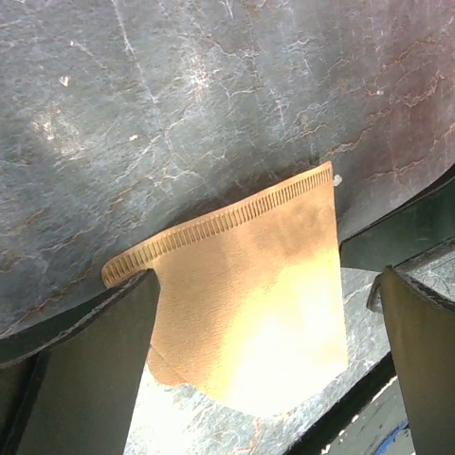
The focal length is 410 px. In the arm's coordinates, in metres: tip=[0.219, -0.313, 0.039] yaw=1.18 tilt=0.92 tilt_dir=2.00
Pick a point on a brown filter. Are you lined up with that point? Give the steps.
Brown filter: at (248, 341)
Where the gripper would land, going straight down: (224, 261)
Error right in the image ~ 0.013 m
Error up in the image ~ -0.043 m
Image right, in the arm's axes = (cos(yaw), sin(yaw)) = (cos(1.18), sin(1.18)) = (0.381, 0.925)
Image up, in the arm's axes = (-sin(yaw), cos(yaw)) = (-0.925, 0.381)
Move = error right * image right + error up * image up = 0.013 * (0.381, 0.925) + (-0.043) * (-0.925, 0.381) = (0.045, -0.004) m
New position = tip + move = (0.219, -0.313) + (0.045, -0.004) = (0.264, -0.317) m
Length of the move = sqrt(0.045**2 + (-0.004)**2) = 0.045 m
Lined up (within 0.02 m)? 0.045 >= 0.02, so no
